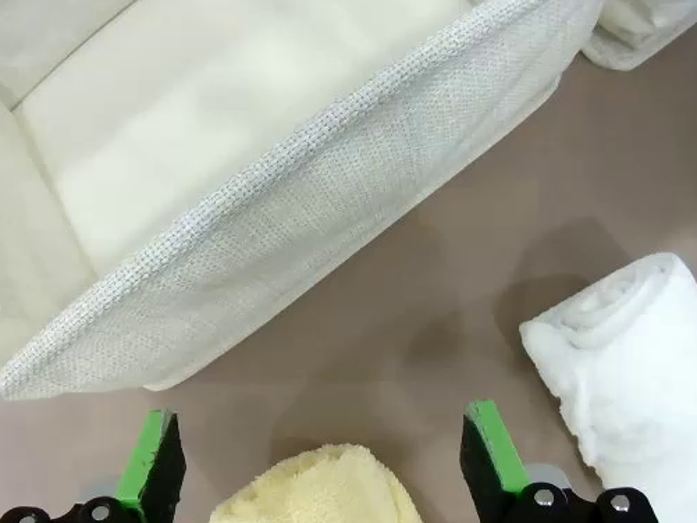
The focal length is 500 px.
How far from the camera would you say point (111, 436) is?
0.238 meters

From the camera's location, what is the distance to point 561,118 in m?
0.250

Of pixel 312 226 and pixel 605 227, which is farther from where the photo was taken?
pixel 605 227

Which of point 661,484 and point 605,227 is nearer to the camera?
point 661,484

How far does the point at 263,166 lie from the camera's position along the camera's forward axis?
111mm

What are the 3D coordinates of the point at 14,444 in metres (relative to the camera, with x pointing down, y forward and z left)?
(0.109, 0.240, 0.198)

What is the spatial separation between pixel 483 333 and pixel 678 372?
9.9 cm

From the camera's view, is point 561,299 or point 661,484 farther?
point 561,299

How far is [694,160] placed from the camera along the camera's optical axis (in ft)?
0.795

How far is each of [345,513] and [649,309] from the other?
0.133 m

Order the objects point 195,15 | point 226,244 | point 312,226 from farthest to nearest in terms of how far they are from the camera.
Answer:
point 195,15 > point 312,226 > point 226,244

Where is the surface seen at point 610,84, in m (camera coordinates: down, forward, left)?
(-0.102, 0.251, -0.151)

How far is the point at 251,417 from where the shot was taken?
0.236 m

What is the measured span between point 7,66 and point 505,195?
296 mm

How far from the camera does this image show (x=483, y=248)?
242 mm

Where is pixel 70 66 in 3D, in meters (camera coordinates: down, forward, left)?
(-0.126, 0.269, 0.174)

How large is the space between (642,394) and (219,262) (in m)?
0.154

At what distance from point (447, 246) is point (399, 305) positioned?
37mm

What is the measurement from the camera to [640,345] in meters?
0.160

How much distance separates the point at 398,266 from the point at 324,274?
0.036 metres

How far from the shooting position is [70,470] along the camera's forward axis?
23.6cm

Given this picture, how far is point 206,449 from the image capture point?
9.26 inches

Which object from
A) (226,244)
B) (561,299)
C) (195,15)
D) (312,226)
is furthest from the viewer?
(195,15)
